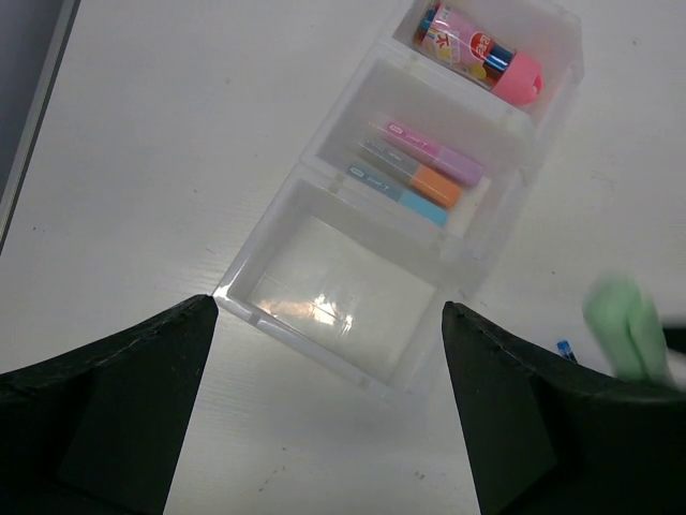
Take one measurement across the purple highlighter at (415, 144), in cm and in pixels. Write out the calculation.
Actual size ≈ 11.2 cm
Endpoints: (372, 122), (480, 178)
Apparent size = √((480 − 372)² + (178 − 122)²) = 122 px
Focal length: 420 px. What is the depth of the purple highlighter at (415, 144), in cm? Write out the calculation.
Distance from the camera = focal length × actual size ÷ apparent size = 420 × 11.2 ÷ 122 = 38.6 cm
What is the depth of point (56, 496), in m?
0.073
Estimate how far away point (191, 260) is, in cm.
36.9
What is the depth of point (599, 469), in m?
0.061
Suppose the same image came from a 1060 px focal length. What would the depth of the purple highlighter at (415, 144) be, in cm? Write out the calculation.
Distance from the camera = focal length × actual size ÷ apparent size = 1060 × 11.2 ÷ 122 = 97.3 cm
